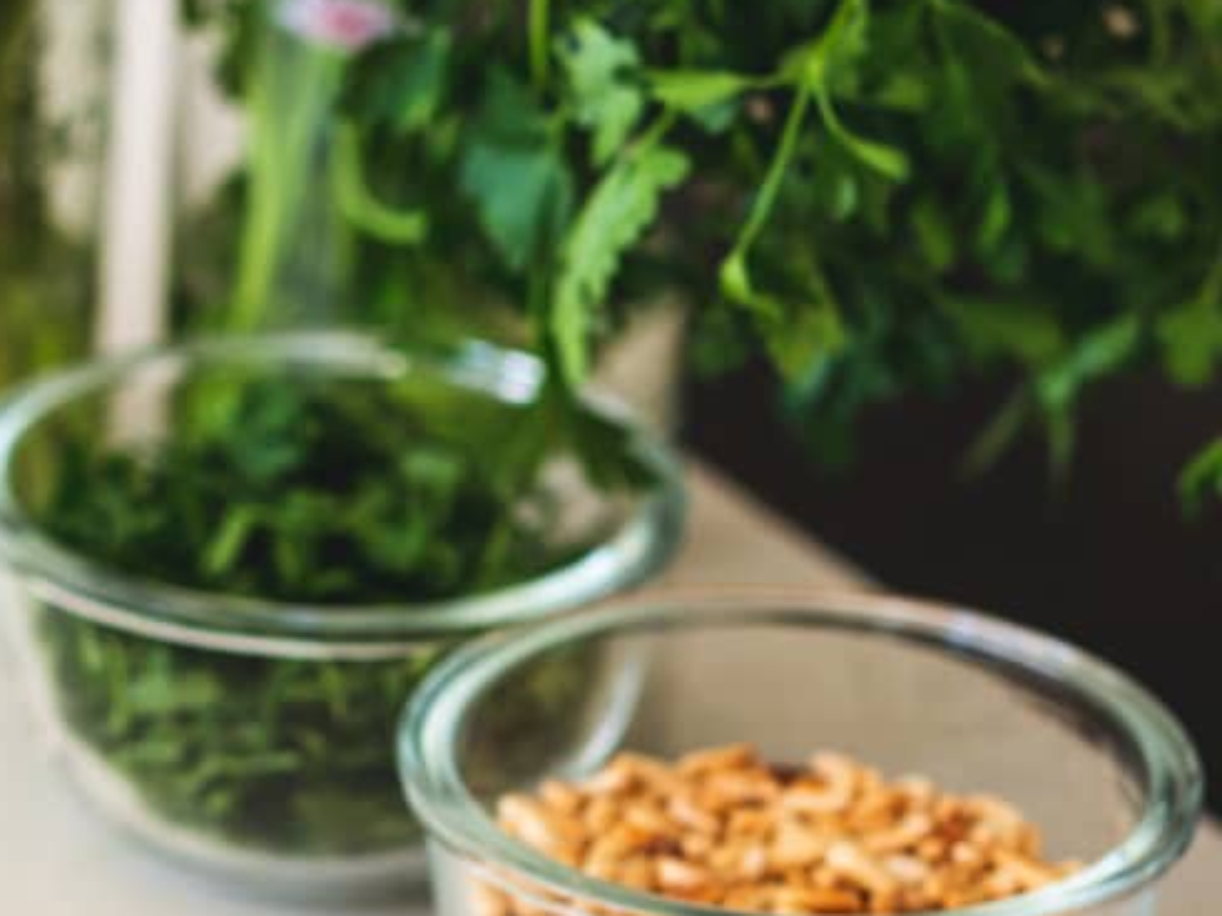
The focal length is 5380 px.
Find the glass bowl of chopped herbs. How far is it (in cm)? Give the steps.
Pixel: (289, 573)
Opposite edges: (16, 655), (668, 461)
Apparent size = √((668 − 16)² + (655 − 461)²) = 680 px
Actual size ≈ 10.0 cm
Distance = focal length × actual size ÷ apparent size = 5380 × 10.0 ÷ 680 = 79.1 cm
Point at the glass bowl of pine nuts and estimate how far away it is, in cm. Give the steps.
Pixel: (797, 879)
Opposite edges: (434, 857), (1153, 902)
Apparent size = √((1153 − 434)² + (902 − 857)²) = 720 px
Actual size ≈ 9.6 cm
Distance = focal length × actual size ÷ apparent size = 5380 × 9.6 ÷ 720 = 71.7 cm
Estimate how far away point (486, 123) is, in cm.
76.9
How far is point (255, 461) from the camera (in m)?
0.800
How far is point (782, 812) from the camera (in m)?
0.735
